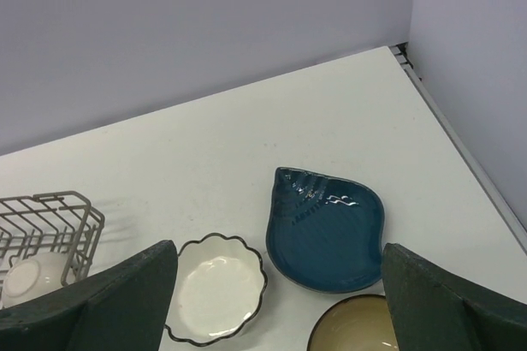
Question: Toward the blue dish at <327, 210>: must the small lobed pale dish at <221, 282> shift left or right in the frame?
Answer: right

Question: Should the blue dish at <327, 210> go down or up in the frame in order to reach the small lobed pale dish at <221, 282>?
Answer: down

